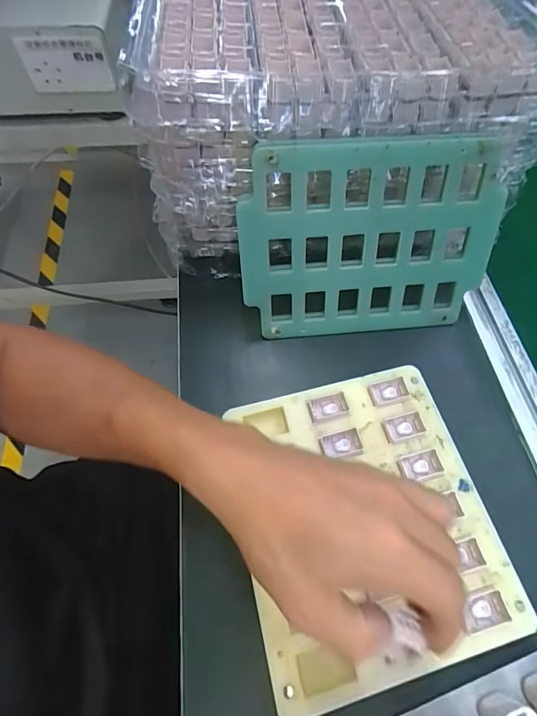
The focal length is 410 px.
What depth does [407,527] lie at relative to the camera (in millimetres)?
202

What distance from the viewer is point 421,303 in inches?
15.52

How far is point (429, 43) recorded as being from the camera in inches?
12.31

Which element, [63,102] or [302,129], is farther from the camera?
[63,102]

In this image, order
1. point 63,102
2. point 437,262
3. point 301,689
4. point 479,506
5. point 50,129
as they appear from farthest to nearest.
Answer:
point 50,129 → point 63,102 → point 437,262 → point 479,506 → point 301,689

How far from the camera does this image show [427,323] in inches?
16.16

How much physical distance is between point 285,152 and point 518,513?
342 mm

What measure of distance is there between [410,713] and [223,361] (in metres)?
0.34

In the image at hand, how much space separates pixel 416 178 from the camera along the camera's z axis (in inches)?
12.30

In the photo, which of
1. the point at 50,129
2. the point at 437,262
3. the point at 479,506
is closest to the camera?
the point at 479,506

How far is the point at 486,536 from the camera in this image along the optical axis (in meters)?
0.31

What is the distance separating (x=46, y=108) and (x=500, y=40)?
66.4 cm

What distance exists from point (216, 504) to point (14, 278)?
2.853ft

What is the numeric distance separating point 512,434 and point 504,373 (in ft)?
0.19

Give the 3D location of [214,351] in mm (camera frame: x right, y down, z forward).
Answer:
(-64, -11, 498)

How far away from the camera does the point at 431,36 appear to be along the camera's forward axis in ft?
1.03

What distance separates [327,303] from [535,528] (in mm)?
248

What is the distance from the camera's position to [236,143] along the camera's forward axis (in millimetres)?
314

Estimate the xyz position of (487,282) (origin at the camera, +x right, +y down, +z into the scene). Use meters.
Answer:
(0.236, -0.083, 0.425)

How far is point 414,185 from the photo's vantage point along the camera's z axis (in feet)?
1.04

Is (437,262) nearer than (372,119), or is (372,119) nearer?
(372,119)

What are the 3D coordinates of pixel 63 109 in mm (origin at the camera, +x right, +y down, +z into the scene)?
(-335, -409, 643)
